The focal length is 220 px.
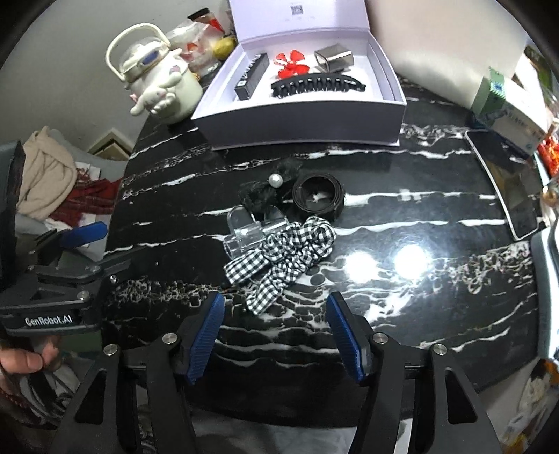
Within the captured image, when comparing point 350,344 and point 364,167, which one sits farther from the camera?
point 364,167

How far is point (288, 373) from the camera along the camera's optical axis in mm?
157

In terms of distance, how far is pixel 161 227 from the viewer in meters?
0.242

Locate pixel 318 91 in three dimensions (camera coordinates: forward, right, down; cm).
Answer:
(23.7, 5.7, -19.7)

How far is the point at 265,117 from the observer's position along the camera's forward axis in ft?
0.628

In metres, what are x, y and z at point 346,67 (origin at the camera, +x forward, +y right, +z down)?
(0.242, 0.108, -0.263)

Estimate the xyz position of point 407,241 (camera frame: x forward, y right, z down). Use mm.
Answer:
(163, 115, 2)

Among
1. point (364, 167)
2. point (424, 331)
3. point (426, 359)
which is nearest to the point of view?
point (426, 359)

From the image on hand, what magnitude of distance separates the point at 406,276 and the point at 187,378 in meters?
0.171

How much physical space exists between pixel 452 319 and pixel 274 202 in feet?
0.630

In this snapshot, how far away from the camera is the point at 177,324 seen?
0.197 m

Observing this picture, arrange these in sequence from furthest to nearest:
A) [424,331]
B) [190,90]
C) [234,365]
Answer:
[190,90] → [234,365] → [424,331]

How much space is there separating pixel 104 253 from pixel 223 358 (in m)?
0.266

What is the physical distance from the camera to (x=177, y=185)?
0.255 m

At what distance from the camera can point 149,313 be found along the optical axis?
211 mm

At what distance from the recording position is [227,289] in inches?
7.64

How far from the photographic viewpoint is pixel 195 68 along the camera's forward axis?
32.7 centimetres

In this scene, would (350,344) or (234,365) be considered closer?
(350,344)

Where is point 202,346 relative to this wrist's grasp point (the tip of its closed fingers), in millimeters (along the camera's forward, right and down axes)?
(-49, -33, 10)

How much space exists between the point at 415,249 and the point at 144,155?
1.349ft

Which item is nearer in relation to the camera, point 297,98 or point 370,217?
point 370,217

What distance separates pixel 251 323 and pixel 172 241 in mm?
132

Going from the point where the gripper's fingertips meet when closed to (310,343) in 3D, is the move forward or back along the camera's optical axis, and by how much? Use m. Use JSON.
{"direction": "forward", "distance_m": 0.032}

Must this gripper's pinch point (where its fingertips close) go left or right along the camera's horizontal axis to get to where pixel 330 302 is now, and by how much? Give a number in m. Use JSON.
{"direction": "right", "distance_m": 0.028}

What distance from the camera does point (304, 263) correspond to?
164mm

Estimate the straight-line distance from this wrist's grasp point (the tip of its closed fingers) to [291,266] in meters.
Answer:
0.043

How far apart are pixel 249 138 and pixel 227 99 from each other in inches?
3.90
